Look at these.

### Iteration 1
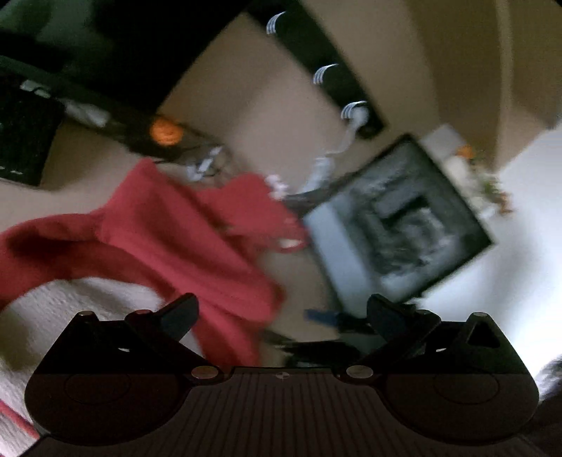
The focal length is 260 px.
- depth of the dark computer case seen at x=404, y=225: 56.0 cm
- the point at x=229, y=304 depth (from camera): 27.8 cm
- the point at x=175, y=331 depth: 10.6 cm

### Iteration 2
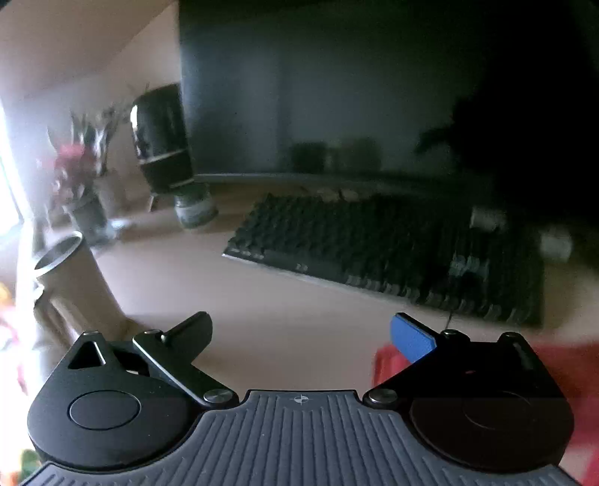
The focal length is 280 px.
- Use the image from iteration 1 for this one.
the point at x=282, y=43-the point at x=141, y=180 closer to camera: The point at x=141, y=180

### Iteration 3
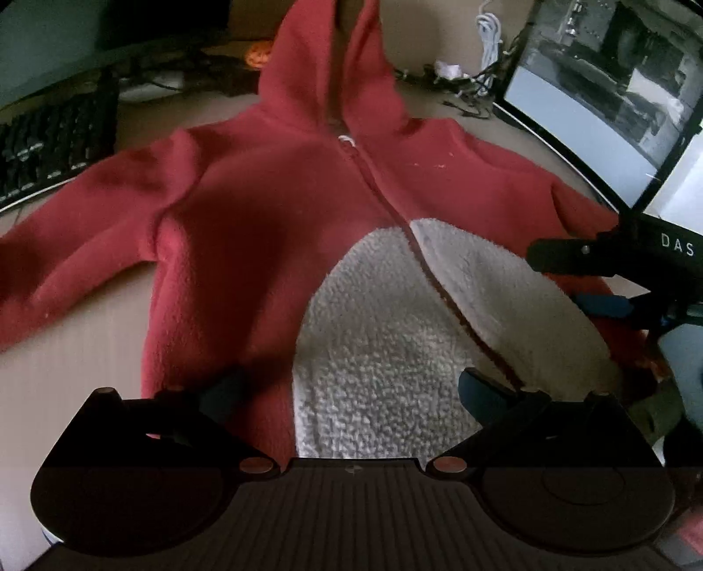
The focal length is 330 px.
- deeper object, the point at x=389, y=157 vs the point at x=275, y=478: The point at x=389, y=157
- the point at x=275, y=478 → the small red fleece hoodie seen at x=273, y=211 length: 17.5 cm
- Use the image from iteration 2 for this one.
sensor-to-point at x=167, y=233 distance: 50.6 cm
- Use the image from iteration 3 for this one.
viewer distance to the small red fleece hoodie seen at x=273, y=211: 20.5 cm
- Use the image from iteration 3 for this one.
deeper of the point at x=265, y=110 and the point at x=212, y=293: The point at x=265, y=110
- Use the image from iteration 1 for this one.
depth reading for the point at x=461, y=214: 47.7 cm
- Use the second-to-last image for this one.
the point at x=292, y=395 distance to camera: 6.2 cm
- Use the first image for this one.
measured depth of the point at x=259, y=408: 4.7 cm
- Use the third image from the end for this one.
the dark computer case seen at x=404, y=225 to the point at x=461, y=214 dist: 14.0 cm
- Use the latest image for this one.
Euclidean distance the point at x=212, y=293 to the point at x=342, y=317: 6.8 cm
